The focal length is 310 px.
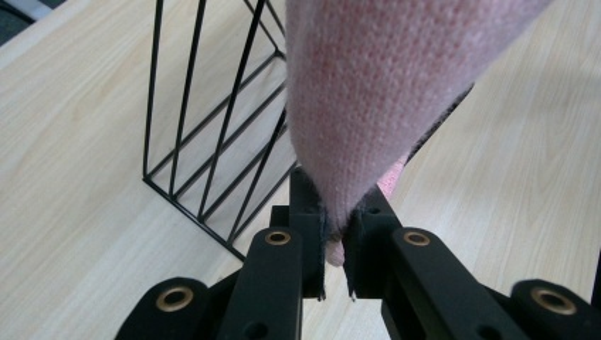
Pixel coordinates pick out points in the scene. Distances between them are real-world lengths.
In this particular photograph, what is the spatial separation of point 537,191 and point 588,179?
0.220 ft

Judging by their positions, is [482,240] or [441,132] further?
[441,132]

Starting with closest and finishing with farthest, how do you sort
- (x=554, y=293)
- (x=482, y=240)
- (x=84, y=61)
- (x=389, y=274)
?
(x=554, y=293), (x=389, y=274), (x=482, y=240), (x=84, y=61)

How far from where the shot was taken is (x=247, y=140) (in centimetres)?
29.5

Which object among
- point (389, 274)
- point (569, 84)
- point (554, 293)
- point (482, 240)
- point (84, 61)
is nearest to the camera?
point (554, 293)

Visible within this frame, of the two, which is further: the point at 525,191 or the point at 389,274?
the point at 525,191

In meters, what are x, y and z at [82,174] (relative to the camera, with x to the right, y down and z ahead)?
(-0.189, 0.005, 0.266)

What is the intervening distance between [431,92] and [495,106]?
350mm

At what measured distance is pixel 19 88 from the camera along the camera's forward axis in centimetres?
28.8

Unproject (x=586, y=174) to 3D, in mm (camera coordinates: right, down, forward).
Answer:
(308, 6, 327)

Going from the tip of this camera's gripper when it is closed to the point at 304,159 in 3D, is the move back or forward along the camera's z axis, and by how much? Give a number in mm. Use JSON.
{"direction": "back", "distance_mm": 25}

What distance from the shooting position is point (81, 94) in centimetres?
29.4

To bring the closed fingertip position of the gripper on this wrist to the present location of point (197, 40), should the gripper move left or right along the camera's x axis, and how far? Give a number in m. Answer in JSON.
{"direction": "left", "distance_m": 0.067}

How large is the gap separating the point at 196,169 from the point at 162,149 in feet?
0.124

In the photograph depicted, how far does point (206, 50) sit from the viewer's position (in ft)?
1.077

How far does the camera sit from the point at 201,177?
277 mm

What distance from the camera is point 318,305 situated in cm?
24.9

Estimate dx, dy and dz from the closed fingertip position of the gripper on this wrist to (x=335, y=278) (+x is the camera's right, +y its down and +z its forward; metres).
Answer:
(0.020, 0.085, 0.146)

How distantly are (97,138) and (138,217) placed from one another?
8.8cm

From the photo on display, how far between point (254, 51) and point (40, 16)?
3.886 feet

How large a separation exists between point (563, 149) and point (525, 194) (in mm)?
83

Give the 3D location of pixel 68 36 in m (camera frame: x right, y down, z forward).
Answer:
(-0.238, -0.138, 0.315)

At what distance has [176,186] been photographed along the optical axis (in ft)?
0.889

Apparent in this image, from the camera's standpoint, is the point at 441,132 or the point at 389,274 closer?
the point at 389,274

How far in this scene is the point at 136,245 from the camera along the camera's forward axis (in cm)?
24.9

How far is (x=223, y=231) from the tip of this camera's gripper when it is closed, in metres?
0.173

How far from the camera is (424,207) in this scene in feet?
0.954
